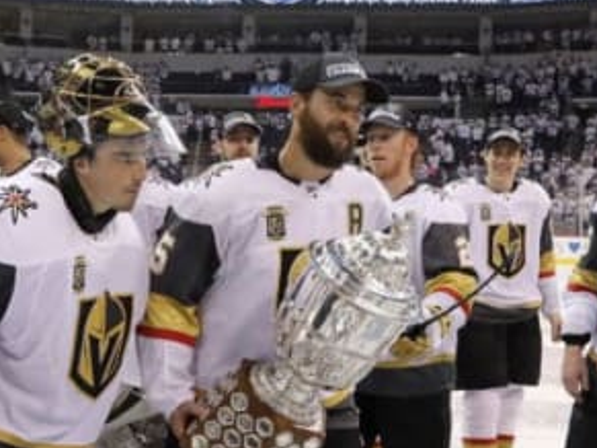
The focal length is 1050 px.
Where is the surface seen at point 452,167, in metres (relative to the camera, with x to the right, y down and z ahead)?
(3.76, -1.37, 26.50)

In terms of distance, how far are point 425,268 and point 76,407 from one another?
187 cm

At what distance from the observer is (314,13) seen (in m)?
33.5

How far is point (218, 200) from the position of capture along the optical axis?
3.14 metres

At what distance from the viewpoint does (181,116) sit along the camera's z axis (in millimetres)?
30346

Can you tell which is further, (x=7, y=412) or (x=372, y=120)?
(x=372, y=120)

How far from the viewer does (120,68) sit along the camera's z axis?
110 inches

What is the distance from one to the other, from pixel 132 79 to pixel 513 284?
3860 millimetres

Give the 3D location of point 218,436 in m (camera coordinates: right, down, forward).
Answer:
(-0.22, 0.58, 2.86)

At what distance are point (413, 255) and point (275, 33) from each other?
31.2 meters

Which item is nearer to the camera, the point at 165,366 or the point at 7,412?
the point at 7,412

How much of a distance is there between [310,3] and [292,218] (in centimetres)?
3033

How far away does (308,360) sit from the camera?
2.73 meters

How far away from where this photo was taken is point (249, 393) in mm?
2871

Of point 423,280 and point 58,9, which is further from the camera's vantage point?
point 58,9

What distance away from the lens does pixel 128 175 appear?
263cm

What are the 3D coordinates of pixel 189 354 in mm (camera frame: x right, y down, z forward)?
(-314, 376, 3017)

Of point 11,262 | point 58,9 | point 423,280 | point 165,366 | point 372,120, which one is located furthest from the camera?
point 58,9

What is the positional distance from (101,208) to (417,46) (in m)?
31.8

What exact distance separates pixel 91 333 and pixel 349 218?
992mm

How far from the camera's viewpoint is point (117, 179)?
261 cm

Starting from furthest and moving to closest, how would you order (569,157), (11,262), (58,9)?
(58,9)
(569,157)
(11,262)

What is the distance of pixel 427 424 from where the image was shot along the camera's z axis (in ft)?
13.5
